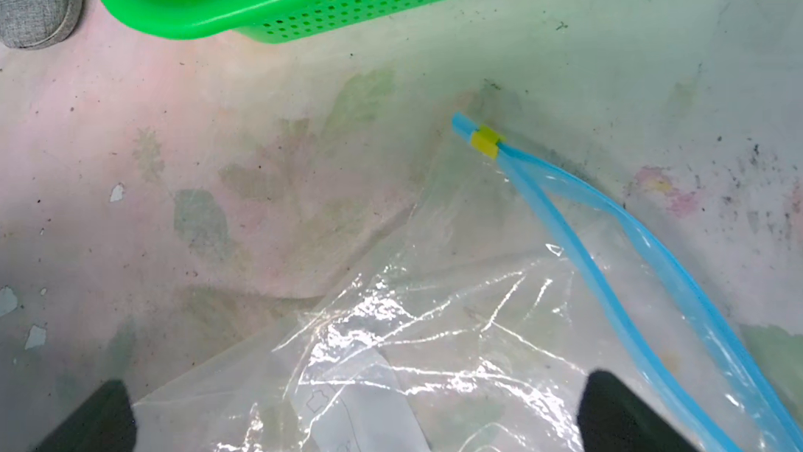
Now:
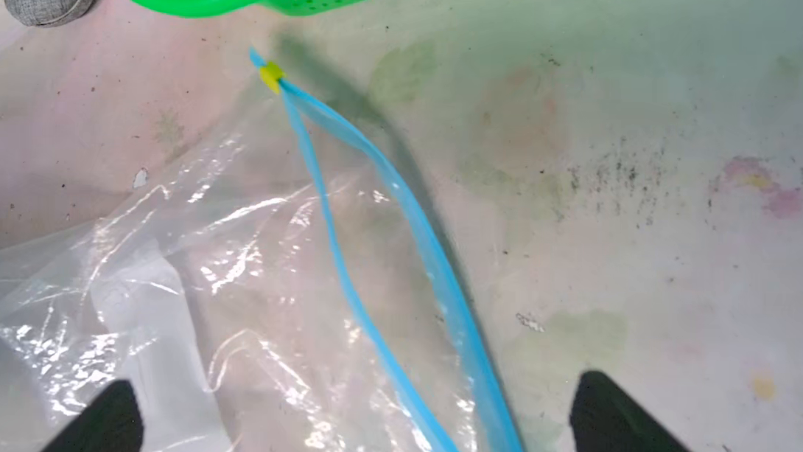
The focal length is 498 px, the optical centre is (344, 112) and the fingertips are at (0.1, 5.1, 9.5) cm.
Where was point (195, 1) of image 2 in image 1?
[179, 25]
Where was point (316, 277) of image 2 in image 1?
[285, 282]
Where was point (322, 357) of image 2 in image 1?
[291, 356]
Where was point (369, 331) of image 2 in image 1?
[333, 329]
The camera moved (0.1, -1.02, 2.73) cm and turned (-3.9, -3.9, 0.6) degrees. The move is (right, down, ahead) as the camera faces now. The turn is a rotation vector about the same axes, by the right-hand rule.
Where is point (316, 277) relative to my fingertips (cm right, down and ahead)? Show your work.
Same point in image 1: (285, 282)
Lens distortion: small, but non-square pixels can throw off triangulation
Depth ≈ 25.2 cm
Right of the camera ≈ -1.4 cm
Down from the camera ≈ 7.8 cm
From the fingertips = (right, down, depth) - fingertips = (-1.4, 7.8, 25.2) - (0.1, 5.1, 9.5) = (-1.5, 2.7, 15.7) cm
Between the fingers? no
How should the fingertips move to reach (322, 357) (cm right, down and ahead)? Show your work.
Same point in image 1: (291, 356)
Lens distortion: small
Corrected for the turn = (291, 356) rotated by (3.9, 3.9, -0.6) degrees = (328, 315)
Shift in y = 315 - 357 = -42 px
Pixels from centre = 315 - 112 = 203 px
Depth = (focal length × move down - pixels from centre × move ahead) / shift = (498 × (-1.02) - 203 × 2.73) / (-42) = (-507.96 - 554.19) / (-42) = -1062.15 / (-42) = 25.3 cm
Right of the camera ≈ -1.1 cm
Down from the camera ≈ 11.6 cm
From the fingertips = (right, down, depth) - fingertips = (-1.1, 11.6, 25.3) - (0.1, 5.1, 9.5) = (-1.2, 6.5, 15.8) cm
Between the fingers? no
